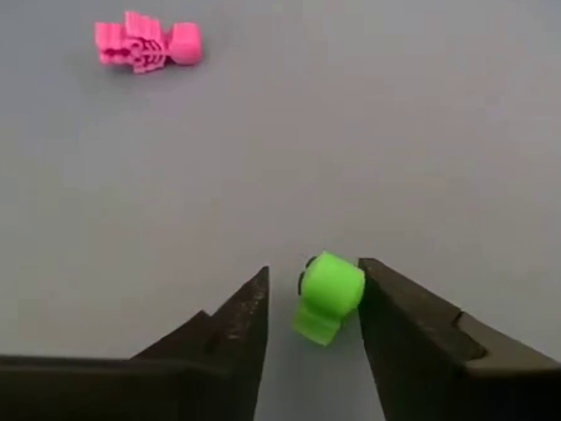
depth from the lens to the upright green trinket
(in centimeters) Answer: 8.6cm
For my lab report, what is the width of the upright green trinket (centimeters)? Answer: 1.3cm
